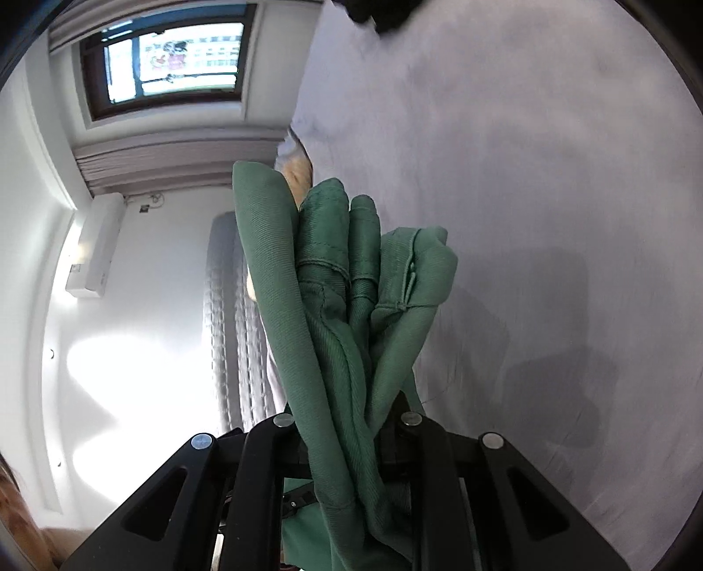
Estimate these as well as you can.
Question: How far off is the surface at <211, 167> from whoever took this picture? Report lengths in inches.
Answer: approximately 69 in

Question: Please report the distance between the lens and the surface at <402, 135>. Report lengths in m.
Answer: approximately 0.25 m

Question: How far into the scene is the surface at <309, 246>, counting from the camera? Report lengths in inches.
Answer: approximately 3 in

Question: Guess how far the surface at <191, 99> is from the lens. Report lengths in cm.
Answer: approximately 137 cm

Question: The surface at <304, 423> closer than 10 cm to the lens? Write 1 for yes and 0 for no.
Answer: 1

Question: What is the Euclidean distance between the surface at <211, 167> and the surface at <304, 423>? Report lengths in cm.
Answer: approximately 226 cm

